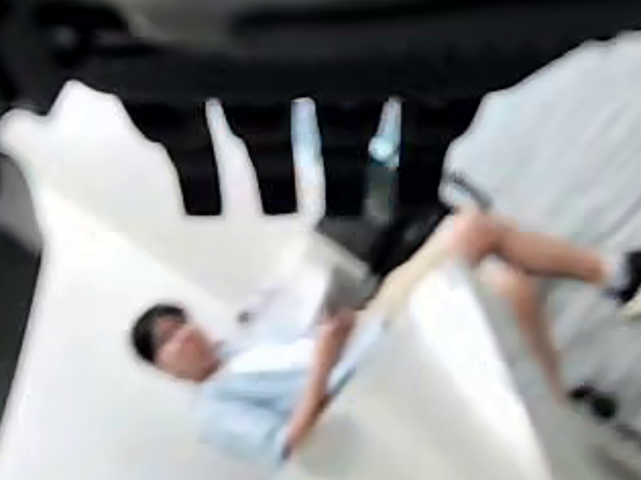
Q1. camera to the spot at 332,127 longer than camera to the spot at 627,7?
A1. yes

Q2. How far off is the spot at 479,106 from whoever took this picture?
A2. about 10.5 cm

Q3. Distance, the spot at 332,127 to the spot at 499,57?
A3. about 3.7 cm

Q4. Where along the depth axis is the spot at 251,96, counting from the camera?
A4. about 7.2 cm

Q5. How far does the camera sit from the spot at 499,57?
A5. about 6.6 cm

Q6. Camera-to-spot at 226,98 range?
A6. about 7.3 cm

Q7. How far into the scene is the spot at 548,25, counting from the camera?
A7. about 6.0 cm

